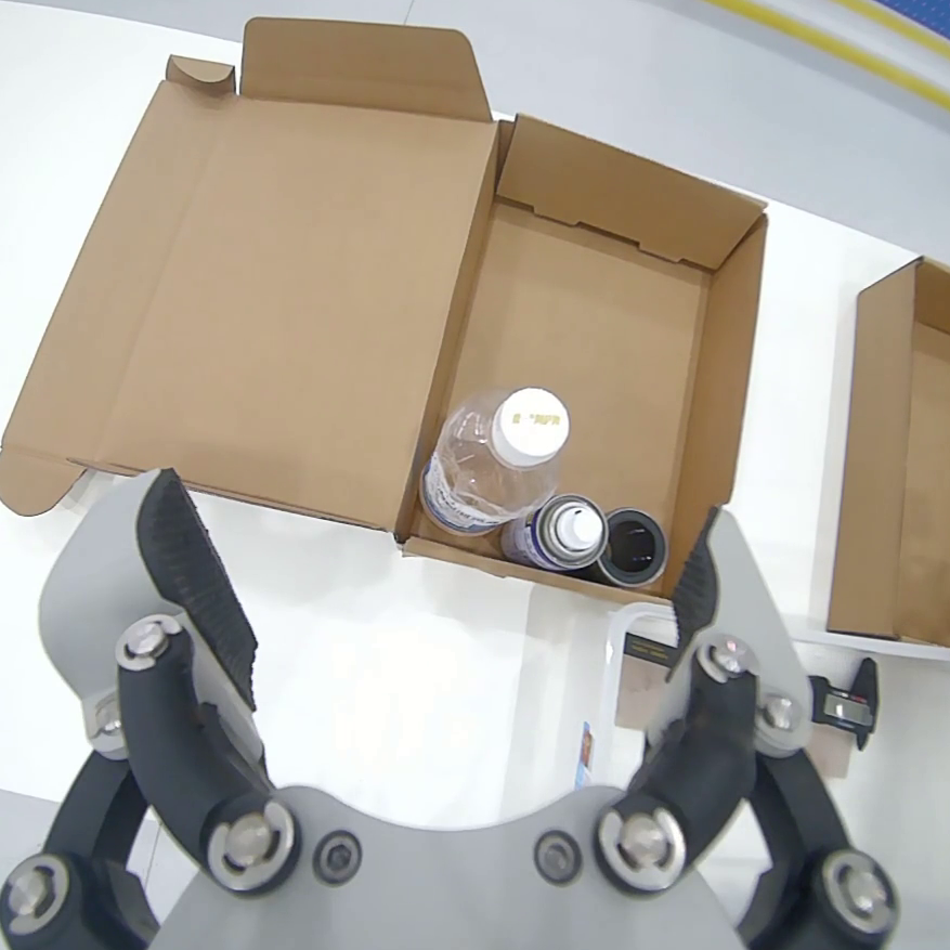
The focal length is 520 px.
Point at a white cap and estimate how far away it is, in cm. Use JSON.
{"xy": [529, 421], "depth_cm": 21.2}
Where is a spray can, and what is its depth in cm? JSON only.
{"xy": [562, 536], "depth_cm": 29.8}
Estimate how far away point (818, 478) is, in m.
0.442
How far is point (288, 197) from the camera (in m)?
0.365
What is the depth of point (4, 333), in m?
0.360
